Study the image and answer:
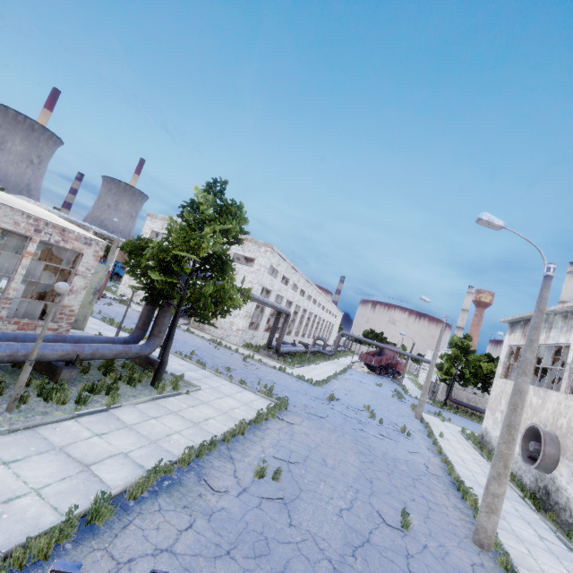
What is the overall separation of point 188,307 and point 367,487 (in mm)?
9869

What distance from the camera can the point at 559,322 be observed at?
16.3 m

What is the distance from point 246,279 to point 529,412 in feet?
82.0

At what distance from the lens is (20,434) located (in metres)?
6.59

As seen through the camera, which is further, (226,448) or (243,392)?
(243,392)

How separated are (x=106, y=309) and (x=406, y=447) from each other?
25318mm

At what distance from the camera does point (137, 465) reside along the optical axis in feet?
22.6

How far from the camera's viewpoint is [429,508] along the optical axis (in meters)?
9.66

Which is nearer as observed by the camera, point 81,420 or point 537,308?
point 81,420

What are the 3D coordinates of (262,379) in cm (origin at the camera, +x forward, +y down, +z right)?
(1941, 628, -161)

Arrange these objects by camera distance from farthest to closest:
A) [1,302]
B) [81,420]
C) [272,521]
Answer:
[1,302]
[81,420]
[272,521]

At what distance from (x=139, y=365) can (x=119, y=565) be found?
33.8ft

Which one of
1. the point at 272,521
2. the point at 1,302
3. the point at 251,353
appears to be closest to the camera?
the point at 272,521

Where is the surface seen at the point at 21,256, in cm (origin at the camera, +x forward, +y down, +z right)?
(1045, -109, -965)

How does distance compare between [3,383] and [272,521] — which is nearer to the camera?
[272,521]

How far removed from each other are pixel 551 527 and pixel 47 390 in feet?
61.6

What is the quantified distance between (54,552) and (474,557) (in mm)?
9992

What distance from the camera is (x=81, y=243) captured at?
12086mm

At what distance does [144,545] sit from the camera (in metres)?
4.98

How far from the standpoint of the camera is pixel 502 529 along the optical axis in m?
10.0

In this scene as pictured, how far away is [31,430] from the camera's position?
687cm

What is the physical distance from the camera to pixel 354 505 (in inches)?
330

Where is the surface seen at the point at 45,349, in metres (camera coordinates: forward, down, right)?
(8.80, 1.94, -7.42)
